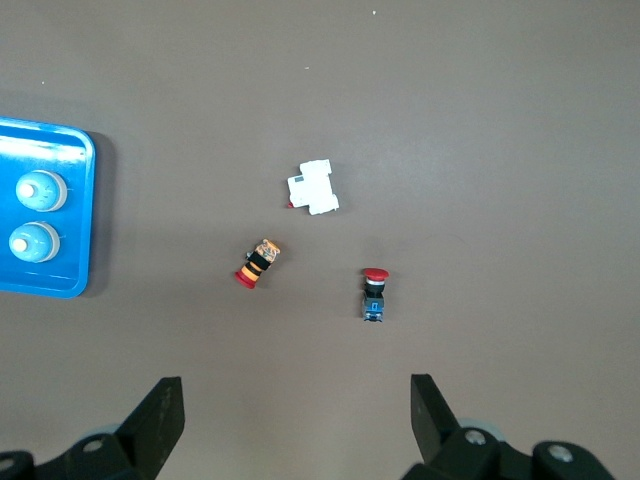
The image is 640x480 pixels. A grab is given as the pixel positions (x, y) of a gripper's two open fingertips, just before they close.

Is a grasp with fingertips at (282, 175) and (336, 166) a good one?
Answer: Yes

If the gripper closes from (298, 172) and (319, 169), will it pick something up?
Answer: No

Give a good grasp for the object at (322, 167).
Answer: [[284, 194], [336, 183]]

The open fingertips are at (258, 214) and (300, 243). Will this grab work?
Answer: No

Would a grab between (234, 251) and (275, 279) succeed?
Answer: Yes

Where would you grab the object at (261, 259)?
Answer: [[244, 249], [273, 271]]

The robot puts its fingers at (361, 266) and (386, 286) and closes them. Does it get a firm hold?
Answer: Yes

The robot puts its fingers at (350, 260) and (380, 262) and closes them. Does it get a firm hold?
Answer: No

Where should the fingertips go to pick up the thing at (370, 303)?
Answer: [[356, 292], [387, 292]]

